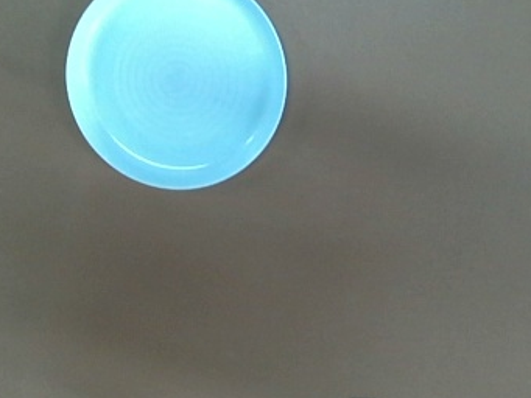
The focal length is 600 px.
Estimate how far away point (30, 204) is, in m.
0.567
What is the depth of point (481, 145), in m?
0.510
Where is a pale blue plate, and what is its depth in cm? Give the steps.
Location: (176, 61)
Edges: (67, 77), (285, 77)
Span in the image = 285 - 67 = 218 px
Actual span ≈ 18.4 cm
Distance from the camera = focal length · actual span / span in the image = 600 · 18.4 / 218 = 50.6 cm
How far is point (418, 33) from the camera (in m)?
0.487
